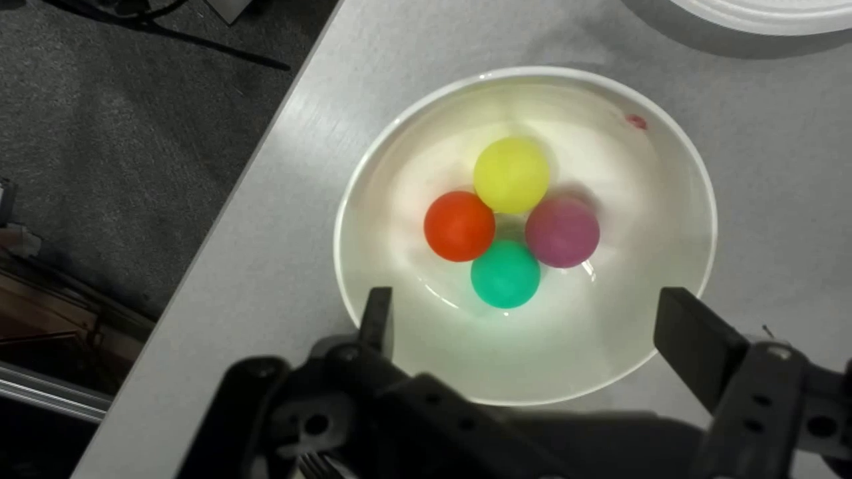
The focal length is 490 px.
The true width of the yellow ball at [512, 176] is 0.04m.
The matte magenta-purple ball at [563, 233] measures 0.04m across.
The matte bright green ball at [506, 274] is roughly 0.04m across.
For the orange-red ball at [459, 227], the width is 0.04m.
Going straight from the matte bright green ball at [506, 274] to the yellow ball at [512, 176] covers 0.06m.
